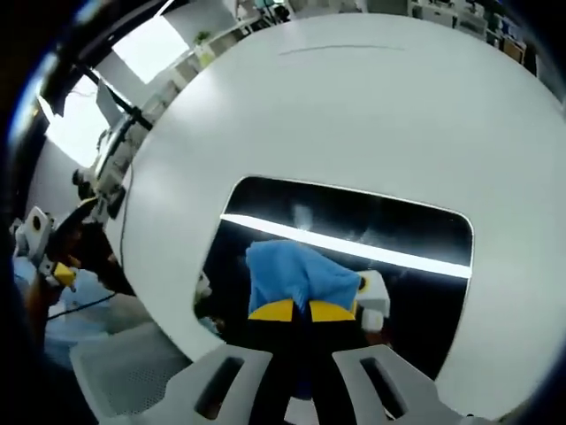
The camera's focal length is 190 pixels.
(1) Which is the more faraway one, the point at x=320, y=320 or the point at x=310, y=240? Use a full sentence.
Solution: Seen from the camera, of the point at x=320, y=320 and the point at x=310, y=240 the further one is the point at x=310, y=240.
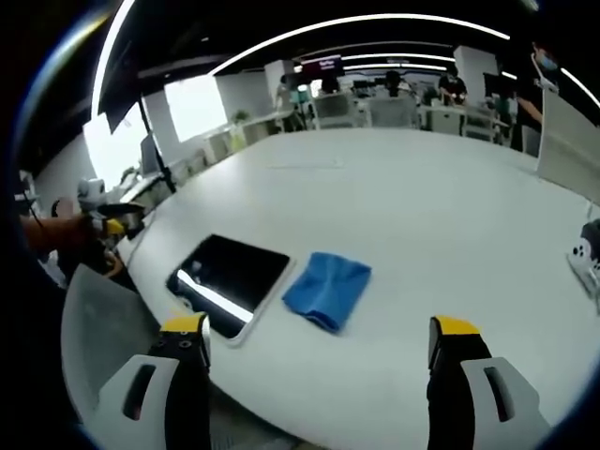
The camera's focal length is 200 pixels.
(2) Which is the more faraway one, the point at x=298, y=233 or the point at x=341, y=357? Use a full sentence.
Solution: Seen from the camera, of the point at x=298, y=233 and the point at x=341, y=357 the further one is the point at x=298, y=233.
